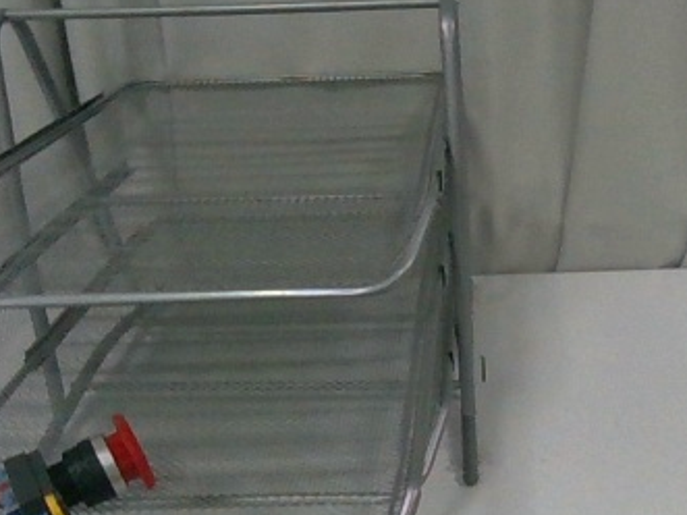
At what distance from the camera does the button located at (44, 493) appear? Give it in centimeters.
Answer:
Around 35.4 centimeters.
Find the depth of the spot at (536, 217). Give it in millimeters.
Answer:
I'd estimate 722 millimeters.
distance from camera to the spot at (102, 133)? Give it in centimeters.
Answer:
Looks like 67.0 centimeters.
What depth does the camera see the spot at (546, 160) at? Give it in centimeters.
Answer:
It's about 69.4 centimeters away.
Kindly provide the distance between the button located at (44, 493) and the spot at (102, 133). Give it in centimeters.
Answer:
Around 37.3 centimeters, point to point.
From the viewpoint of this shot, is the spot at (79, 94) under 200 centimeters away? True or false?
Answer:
true
